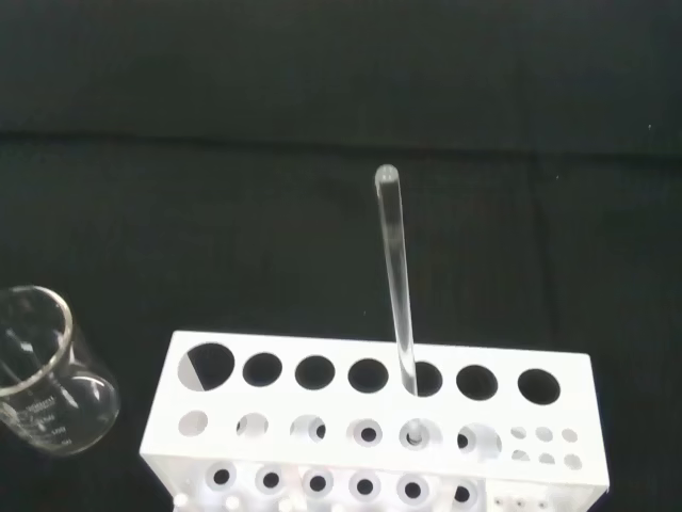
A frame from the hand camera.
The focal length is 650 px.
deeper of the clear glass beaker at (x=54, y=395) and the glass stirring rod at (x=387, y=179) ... The clear glass beaker.
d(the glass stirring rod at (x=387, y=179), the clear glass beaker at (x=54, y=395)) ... 9.8 inches.
